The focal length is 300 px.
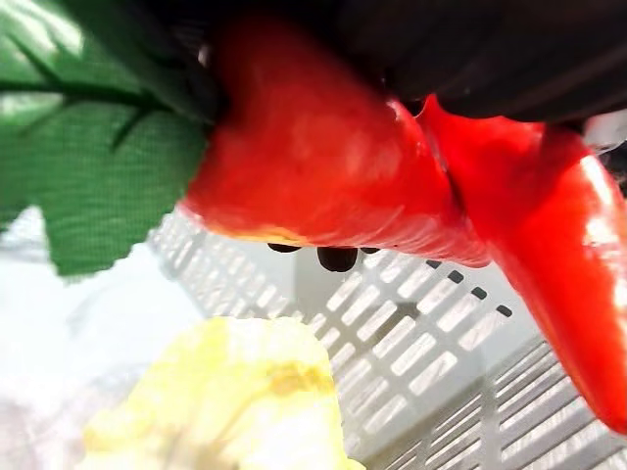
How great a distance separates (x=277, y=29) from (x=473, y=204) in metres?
0.098

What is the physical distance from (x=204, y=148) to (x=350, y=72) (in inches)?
1.25

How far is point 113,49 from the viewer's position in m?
0.037

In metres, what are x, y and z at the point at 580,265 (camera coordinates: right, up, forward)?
(0.080, -0.007, 0.091)

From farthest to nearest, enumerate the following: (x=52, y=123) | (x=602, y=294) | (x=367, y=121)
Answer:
1. (x=602, y=294)
2. (x=367, y=121)
3. (x=52, y=123)

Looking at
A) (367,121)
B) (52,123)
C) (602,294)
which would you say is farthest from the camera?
(602,294)

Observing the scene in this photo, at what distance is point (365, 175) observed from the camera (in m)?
0.066

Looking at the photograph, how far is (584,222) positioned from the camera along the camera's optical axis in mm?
93

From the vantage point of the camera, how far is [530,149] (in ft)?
0.332

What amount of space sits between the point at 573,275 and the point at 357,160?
0.082 m

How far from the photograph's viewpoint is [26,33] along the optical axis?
0.032 m

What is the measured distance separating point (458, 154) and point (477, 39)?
0.248 feet

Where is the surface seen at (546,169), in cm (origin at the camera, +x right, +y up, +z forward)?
(7.5, 2.5, 9.9)

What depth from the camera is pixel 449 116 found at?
11.6 cm

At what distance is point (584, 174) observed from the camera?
0.312ft

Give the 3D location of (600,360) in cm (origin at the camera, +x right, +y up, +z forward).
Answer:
(8.8, -3.7, 9.3)

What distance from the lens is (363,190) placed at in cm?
6.8

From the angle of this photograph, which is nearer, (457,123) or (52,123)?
(52,123)

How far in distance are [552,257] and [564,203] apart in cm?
1.8

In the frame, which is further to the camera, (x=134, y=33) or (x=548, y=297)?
(x=548, y=297)

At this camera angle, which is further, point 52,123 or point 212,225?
point 212,225

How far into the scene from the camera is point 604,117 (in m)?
0.105
